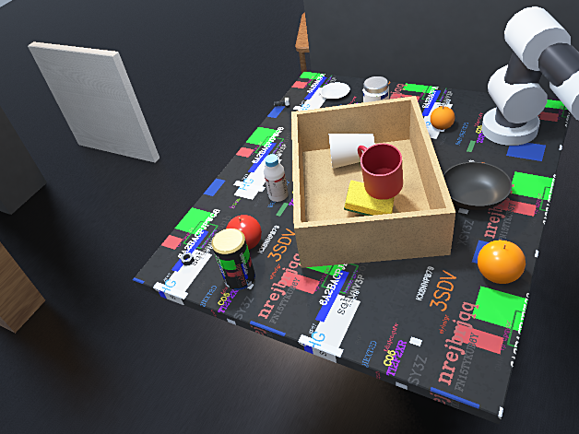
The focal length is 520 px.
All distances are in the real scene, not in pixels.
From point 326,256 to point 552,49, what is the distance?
63.1 centimetres

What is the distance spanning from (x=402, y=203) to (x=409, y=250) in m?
0.16

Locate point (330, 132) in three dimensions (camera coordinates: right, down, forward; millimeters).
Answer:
(103, -213, 1304)

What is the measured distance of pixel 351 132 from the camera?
1.30m

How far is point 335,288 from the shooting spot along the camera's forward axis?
1.03m

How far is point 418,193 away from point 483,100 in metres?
0.41

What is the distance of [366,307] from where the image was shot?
987 mm

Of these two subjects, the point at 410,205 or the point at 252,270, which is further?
the point at 410,205

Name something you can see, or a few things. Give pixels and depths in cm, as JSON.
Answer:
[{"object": "bowl", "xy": [335, 90], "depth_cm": 153.1}, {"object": "bottle", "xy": [275, 179], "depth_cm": 118.0}, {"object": "can", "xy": [233, 259], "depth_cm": 98.3}, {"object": "cup", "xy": [348, 147], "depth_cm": 122.3}]

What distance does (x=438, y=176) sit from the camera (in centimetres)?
104.1

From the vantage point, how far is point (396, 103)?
1248mm

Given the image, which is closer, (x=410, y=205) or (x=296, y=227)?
(x=296, y=227)

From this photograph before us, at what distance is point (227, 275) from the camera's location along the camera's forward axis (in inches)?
40.14

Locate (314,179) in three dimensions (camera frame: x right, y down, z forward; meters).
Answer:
(0.061, -0.092, 1.264)

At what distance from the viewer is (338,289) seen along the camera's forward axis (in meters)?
1.02

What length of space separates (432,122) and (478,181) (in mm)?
221

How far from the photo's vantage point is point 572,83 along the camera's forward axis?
3.497 ft

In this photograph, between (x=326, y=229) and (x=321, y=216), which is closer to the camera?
(x=326, y=229)
